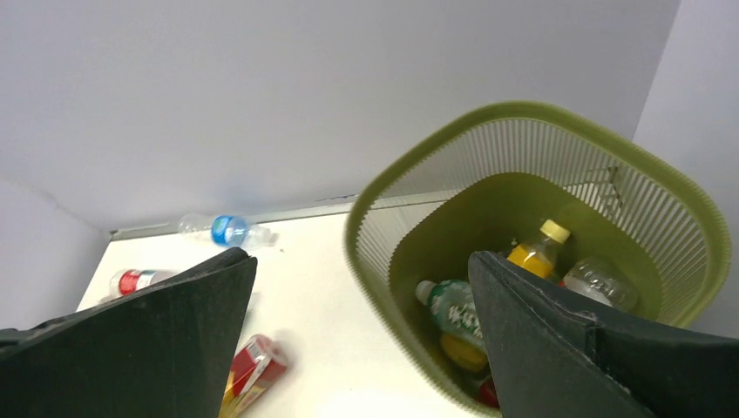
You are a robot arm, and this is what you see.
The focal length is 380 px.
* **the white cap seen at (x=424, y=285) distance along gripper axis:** 16.0cm
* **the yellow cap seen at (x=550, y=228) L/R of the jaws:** right
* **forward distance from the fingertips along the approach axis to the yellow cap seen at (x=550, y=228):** 18.0cm
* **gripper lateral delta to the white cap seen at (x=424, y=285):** right by 7.9cm
